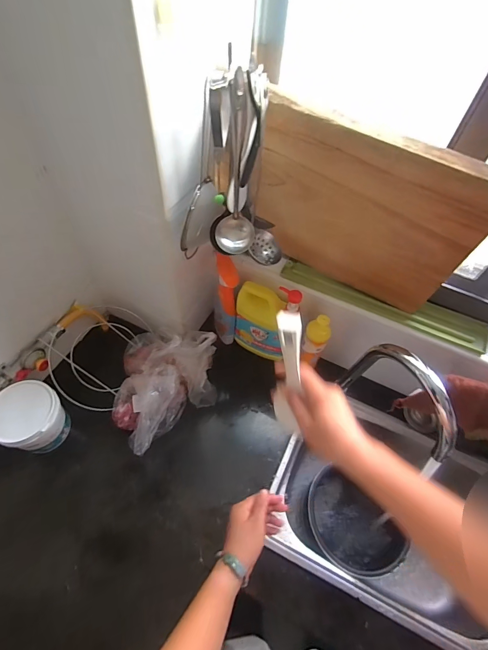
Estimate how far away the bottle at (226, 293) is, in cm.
82.0
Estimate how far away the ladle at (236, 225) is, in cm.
48.0
